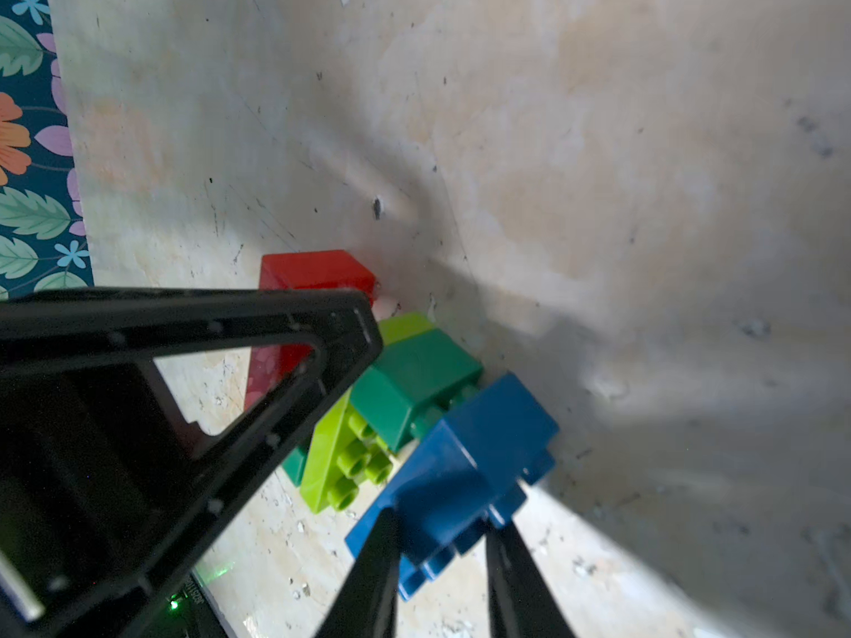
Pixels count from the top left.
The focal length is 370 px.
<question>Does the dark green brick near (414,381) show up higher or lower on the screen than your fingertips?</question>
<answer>Higher.</answer>
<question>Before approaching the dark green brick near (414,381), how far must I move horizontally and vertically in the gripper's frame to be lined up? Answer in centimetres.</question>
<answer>0.6 cm left; 3.1 cm up.</answer>
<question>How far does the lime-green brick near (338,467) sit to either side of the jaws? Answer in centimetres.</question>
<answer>2.8 cm left.</answer>
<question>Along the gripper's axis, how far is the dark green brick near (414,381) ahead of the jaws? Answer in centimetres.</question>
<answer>1.5 cm.</answer>
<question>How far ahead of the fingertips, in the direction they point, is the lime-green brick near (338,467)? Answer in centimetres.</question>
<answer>1.5 cm.</answer>
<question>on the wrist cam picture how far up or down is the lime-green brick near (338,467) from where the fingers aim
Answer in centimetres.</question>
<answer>0.2 cm up.</answer>
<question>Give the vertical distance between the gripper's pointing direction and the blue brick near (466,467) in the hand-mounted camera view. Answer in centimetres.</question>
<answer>2.5 cm up.</answer>
